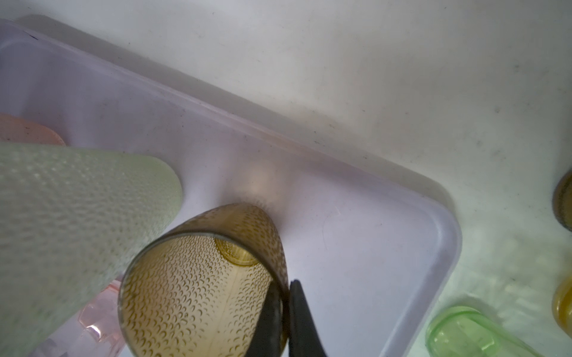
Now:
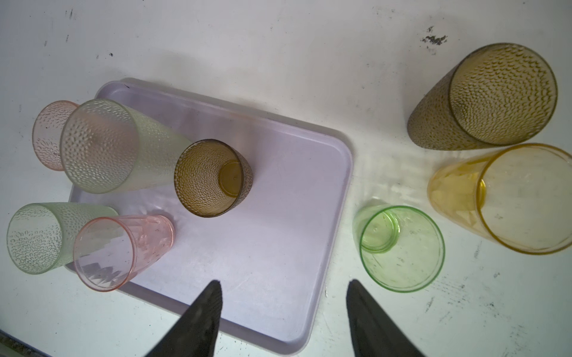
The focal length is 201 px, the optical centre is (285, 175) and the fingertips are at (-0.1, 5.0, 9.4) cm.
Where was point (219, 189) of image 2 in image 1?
[218, 254]
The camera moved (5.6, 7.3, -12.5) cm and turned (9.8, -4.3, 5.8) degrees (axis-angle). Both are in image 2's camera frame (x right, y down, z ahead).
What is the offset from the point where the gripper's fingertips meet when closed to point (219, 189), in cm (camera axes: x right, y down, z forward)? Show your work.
Match in image 1: (218, 254)
Lens distortion: small
Without the rotation = (218, 254) rotated by (-9.8, 4.3, -5.8) degrees = (240, 301)
Disparity in y = 301 - 189 = 112 px
Pixels from centre = 301 - 175 = 126 px
Depth = (focal length · move down - pixels from centre · move ahead) / disparity = (201 · 7.3 - 126 · (-12.5)) / 112 = (1467.3 - (-1575)) / 112 = 3042.3 / 112 = 27.2 cm
Right of the camera = (x - centre x) · depth / focal length = (219 - 285) · 27.2 / 201 = -8.9 cm
Down from the camera = (y - centre y) · depth / focal length = (189 - 175) · 27.2 / 201 = 1.9 cm
Offset = (right, down, depth) - fingertips = (-8.9, 1.9, 27.2) - (-0.1, 5.0, 9.4) = (-8.8, -3.1, 17.8) cm
Between the fingers? no
